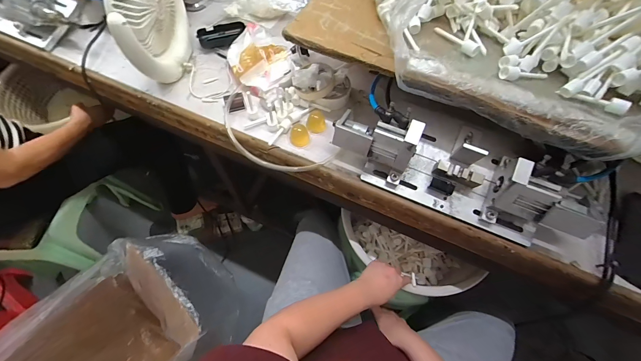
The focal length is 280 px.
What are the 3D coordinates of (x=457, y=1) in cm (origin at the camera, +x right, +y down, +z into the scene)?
(22.3, -29.2, 46.2)

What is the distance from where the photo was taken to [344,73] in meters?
0.580

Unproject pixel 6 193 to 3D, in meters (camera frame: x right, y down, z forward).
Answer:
(-0.757, 0.032, 0.681)

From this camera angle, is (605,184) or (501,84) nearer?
(501,84)

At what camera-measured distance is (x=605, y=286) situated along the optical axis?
423mm

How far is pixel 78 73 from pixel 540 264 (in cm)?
94.0

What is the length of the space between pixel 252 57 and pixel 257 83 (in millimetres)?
53

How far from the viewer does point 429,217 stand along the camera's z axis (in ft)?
1.534

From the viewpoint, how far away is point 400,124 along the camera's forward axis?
17.46 inches

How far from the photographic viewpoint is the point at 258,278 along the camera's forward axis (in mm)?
1079

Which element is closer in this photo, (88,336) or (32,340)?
(32,340)

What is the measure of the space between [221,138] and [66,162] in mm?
531

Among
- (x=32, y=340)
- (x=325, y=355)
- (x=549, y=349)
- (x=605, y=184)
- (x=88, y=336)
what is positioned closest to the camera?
(x=325, y=355)

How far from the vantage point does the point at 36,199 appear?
71.0 cm

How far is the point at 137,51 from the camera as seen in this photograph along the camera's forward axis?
1.585 ft

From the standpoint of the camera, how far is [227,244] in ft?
3.770

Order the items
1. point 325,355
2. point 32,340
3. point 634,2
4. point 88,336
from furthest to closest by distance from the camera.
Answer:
point 88,336, point 32,340, point 634,2, point 325,355

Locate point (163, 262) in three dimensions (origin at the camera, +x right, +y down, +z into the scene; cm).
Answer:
(-38.8, 20.2, 69.8)

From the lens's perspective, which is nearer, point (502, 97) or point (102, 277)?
point (502, 97)

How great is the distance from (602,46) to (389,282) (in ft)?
1.605

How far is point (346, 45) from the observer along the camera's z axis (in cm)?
45.5

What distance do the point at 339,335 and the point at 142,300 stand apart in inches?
25.50

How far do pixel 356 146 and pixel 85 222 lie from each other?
1183mm
